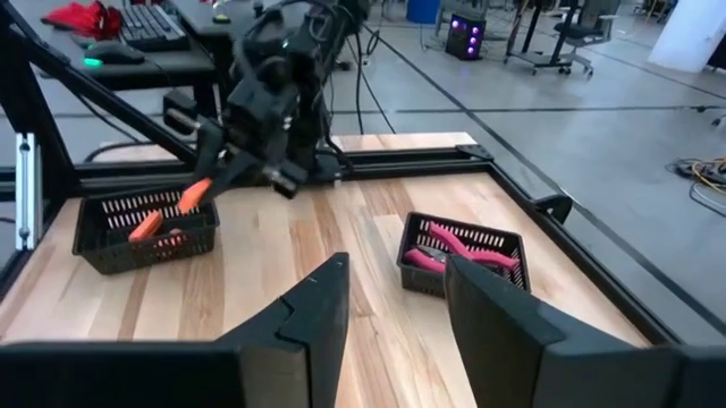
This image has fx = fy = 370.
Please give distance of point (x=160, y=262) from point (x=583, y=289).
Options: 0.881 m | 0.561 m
0.561 m
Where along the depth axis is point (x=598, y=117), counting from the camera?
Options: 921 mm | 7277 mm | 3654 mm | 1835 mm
3654 mm
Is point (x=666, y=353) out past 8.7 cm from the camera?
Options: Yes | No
No
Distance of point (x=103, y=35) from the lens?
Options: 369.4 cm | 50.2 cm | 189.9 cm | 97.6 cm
97.6 cm
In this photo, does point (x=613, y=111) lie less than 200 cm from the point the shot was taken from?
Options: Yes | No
No
